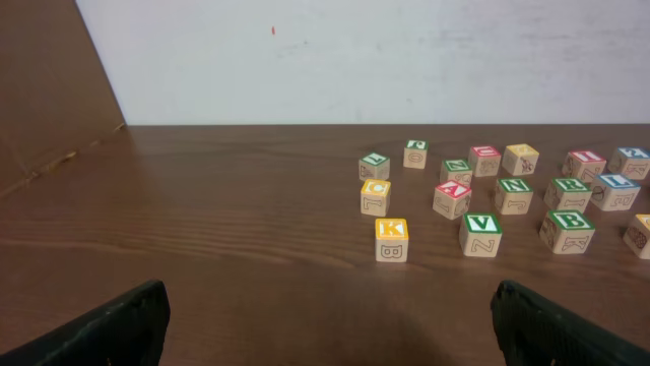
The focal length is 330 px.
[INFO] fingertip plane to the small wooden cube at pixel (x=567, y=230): 180 millimeters
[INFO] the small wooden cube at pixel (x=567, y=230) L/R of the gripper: Right
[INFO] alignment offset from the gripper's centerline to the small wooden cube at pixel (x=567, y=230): 220 millimeters right, then 99 millimeters down
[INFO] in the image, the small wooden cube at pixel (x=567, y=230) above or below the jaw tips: Above
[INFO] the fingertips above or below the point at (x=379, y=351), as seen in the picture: Above
